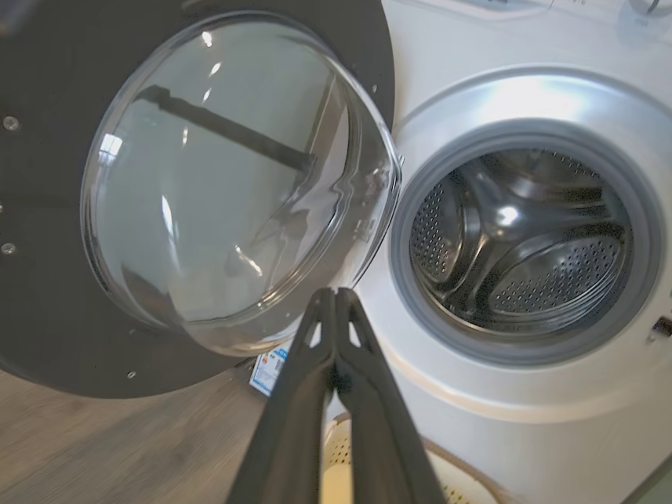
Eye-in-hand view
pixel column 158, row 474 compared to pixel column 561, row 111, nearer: Pixel column 561, row 111.
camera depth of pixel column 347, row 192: 42.7 centimeters.
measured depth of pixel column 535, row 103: 44.5 centimeters.
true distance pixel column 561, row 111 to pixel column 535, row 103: 3.0 centimeters.
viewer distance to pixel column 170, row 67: 23.5 centimeters.
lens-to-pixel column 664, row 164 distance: 40.6 centimeters.
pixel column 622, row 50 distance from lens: 39.3 centimeters.
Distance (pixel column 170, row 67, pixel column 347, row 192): 23.0 centimeters.
